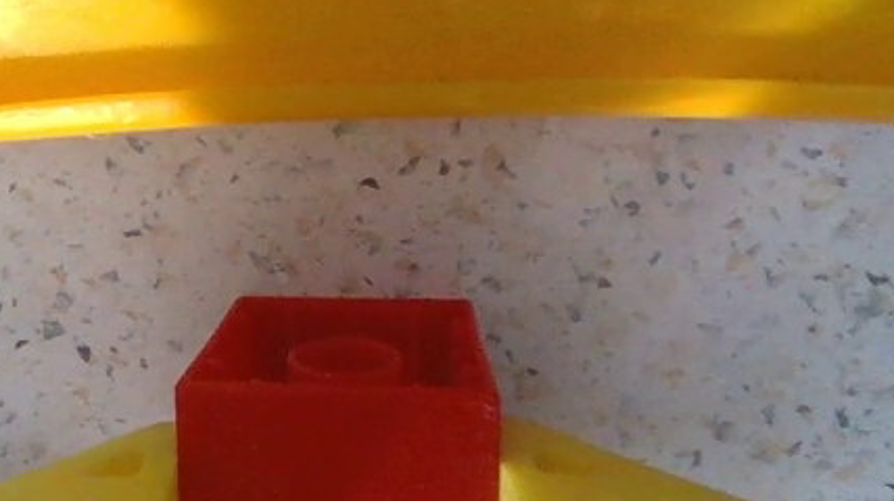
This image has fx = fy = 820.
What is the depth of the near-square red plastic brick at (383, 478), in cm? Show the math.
Real size ≈ 3.0 cm
Edges: (178, 478), (498, 478)
Apparent size = 498 - 178 = 320 px
Depth = focal length * real size / apparent size = 820 * 3.0 / 320 = 7.7 cm
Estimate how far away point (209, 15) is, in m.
0.067
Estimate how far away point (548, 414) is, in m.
0.108
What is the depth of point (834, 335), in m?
0.103
